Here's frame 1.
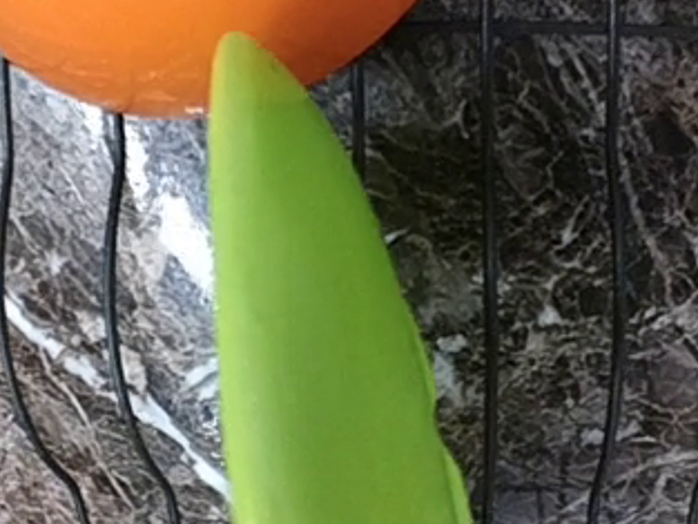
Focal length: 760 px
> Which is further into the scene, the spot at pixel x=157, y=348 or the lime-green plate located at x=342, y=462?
The spot at pixel x=157, y=348
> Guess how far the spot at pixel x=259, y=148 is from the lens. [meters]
Approx. 0.082 meters
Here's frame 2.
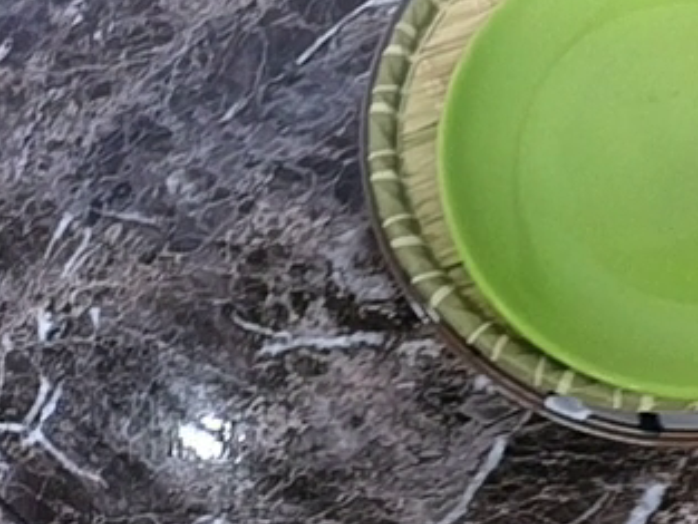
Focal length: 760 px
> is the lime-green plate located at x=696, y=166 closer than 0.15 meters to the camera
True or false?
False
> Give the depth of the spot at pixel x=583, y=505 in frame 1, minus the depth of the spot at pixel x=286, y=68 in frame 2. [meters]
-0.112 meters
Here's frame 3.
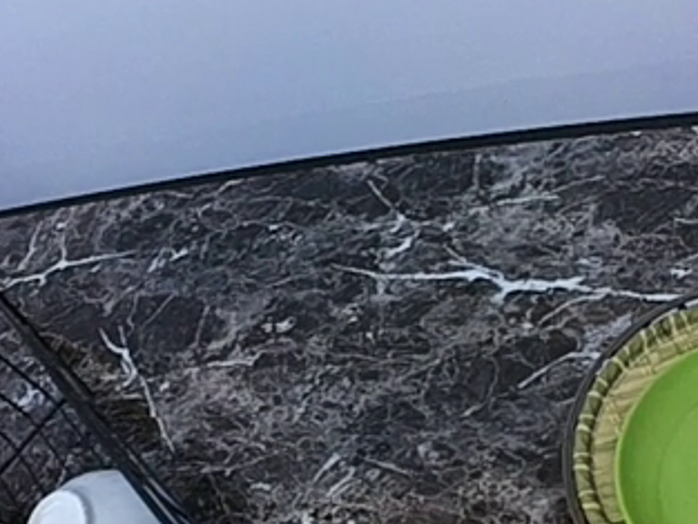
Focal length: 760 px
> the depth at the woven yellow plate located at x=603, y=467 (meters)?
Approx. 0.367 meters
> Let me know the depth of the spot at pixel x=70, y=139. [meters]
Approx. 0.785 meters
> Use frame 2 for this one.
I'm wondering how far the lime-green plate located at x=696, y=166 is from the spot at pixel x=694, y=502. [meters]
Approx. 0.104 meters
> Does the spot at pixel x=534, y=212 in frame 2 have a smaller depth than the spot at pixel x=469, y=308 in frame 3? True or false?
True
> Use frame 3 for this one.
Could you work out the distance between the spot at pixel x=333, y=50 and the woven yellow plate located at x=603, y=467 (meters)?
Approx. 0.403 meters
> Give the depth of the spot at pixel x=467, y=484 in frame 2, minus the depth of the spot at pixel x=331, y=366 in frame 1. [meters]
0.171 meters
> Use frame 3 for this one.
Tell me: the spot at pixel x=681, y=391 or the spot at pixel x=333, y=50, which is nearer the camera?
The spot at pixel x=681, y=391
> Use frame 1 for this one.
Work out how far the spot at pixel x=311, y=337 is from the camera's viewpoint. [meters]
Approx. 0.070 meters
